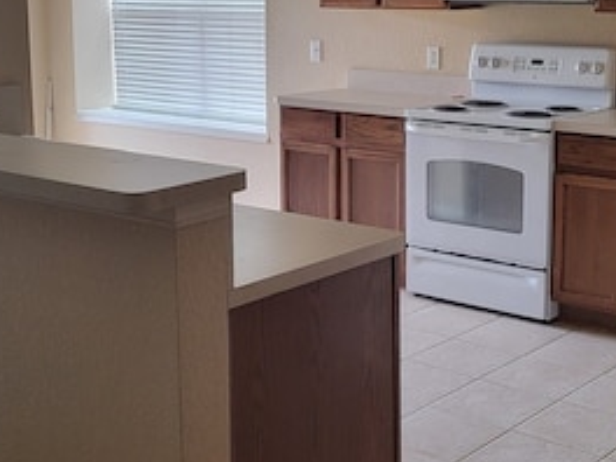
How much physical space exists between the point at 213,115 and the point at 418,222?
2.20m

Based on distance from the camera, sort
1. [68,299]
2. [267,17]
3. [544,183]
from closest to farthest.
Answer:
[68,299] → [544,183] → [267,17]

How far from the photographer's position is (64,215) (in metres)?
2.15

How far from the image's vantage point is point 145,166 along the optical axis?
206 cm

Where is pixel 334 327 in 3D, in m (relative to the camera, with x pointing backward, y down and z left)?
(-2.38, 0.21, -0.06)

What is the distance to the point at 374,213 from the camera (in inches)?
208

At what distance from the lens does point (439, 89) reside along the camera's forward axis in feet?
18.1

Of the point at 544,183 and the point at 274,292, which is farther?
the point at 544,183

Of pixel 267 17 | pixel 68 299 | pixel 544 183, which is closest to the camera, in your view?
pixel 68 299

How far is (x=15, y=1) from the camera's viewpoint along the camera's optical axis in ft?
12.8

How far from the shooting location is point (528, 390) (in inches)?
157

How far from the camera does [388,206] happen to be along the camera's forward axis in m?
5.23

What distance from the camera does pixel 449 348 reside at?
4453mm

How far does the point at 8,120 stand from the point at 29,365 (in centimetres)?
181

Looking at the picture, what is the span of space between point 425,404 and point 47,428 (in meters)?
1.84

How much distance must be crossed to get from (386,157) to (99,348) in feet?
10.5

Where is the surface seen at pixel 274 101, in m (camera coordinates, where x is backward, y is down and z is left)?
(-6.30, -0.75, 0.19)

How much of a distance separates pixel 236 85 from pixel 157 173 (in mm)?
4727

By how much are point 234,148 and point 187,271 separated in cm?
455

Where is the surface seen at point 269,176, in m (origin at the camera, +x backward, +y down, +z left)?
(-6.38, -0.32, 0.22)

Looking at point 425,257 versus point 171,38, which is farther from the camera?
point 171,38

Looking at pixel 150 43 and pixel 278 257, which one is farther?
pixel 150 43

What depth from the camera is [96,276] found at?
6.94 feet
